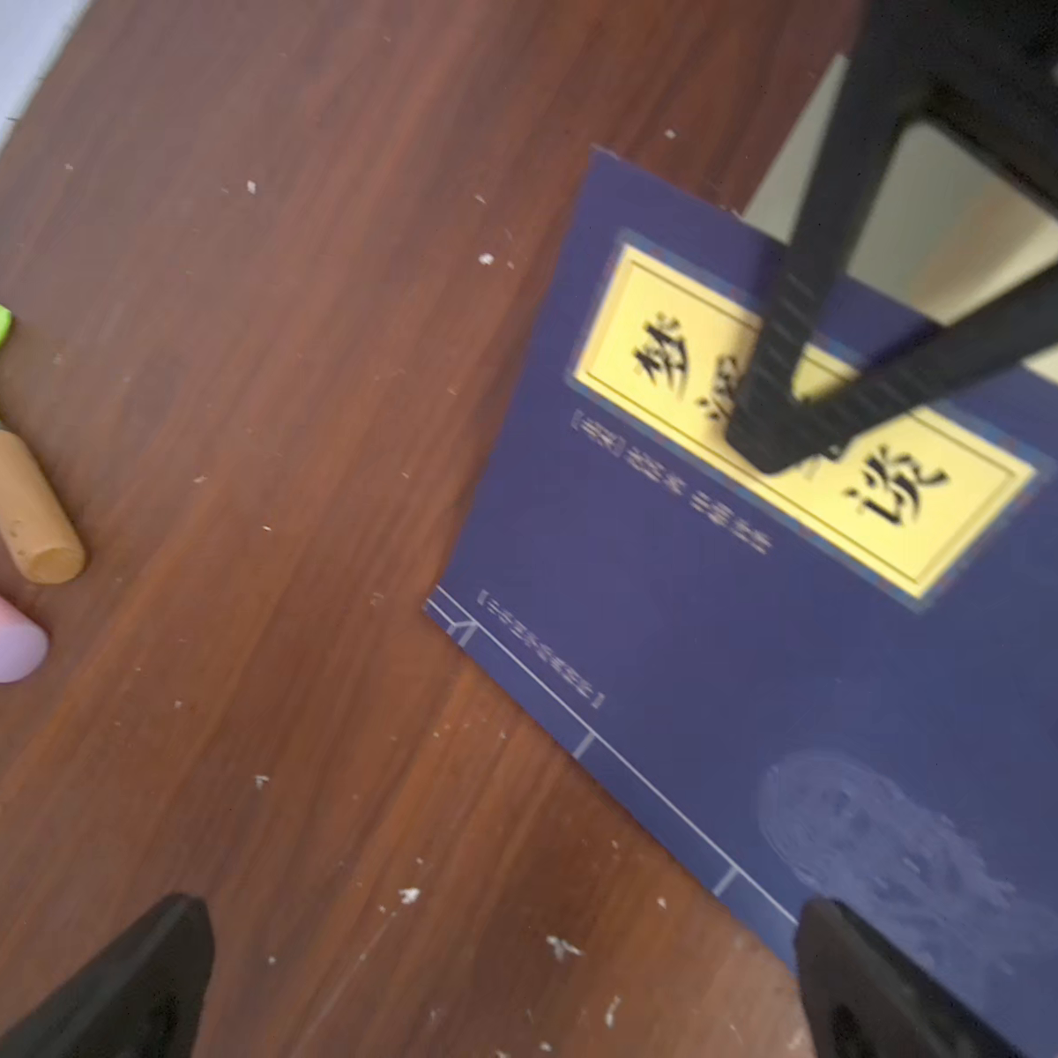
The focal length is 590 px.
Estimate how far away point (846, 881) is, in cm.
13.4
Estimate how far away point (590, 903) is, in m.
0.173
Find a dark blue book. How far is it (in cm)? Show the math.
Position in the image: (953, 677)
Edges: (755, 931), (1039, 378)
Size in the image = sqrt((1039 - 755)^2 + (931 - 378)^2) = 622 px
True size ≈ 13.0 cm
Distance from the camera = focal length * true size / size in the image = 590 * 13.0 / 622 = 12.3 cm
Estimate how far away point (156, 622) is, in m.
0.240
